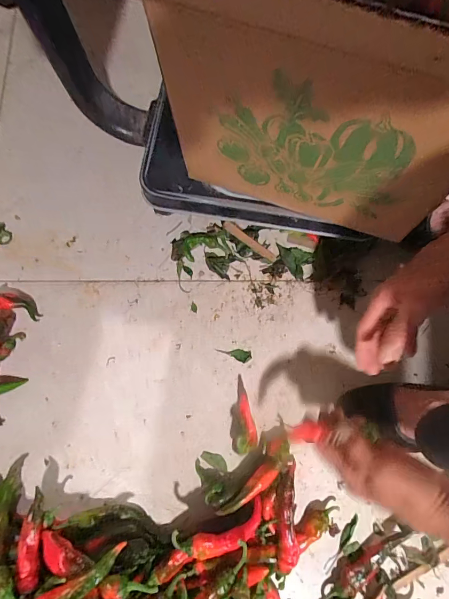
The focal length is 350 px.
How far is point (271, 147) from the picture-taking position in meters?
0.362

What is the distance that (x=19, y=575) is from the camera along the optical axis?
0.370 metres

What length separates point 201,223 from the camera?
1.785 feet

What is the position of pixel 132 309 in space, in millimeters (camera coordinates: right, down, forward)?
(-133, 18, 520)

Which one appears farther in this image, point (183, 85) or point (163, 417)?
point (163, 417)

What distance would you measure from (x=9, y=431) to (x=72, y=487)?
114 millimetres

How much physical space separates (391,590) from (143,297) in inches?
20.28

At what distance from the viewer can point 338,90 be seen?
0.912 feet

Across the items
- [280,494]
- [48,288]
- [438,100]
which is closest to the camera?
[438,100]

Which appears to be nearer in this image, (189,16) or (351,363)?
(189,16)

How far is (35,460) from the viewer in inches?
18.33

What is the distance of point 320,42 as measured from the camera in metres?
0.250

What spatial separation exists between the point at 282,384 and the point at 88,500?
299mm

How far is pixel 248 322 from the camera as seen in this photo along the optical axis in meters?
0.510

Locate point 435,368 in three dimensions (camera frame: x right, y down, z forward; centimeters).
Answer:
(31.3, 10.3, 48.3)

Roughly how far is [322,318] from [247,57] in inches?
13.18

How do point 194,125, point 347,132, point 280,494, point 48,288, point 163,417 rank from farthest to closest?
point 48,288
point 163,417
point 280,494
point 194,125
point 347,132

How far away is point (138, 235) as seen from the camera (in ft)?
1.792

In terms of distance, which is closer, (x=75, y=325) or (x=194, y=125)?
(x=194, y=125)

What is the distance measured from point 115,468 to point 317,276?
0.393m

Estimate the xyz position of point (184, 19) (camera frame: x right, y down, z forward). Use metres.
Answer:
(-0.028, -0.205, 0.275)

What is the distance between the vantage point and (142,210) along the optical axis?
548mm

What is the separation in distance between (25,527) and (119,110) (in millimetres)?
551
